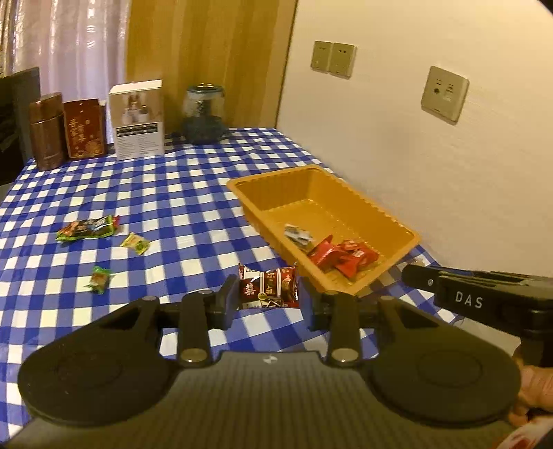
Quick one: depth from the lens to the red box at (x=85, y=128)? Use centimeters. 50.0 cm
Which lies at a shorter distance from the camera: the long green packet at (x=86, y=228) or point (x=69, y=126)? The long green packet at (x=86, y=228)
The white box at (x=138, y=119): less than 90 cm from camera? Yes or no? Yes
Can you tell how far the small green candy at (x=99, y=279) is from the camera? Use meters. 0.281 m
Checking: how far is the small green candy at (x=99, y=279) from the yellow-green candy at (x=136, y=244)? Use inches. 3.3 in
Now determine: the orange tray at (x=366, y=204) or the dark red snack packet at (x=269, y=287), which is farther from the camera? The orange tray
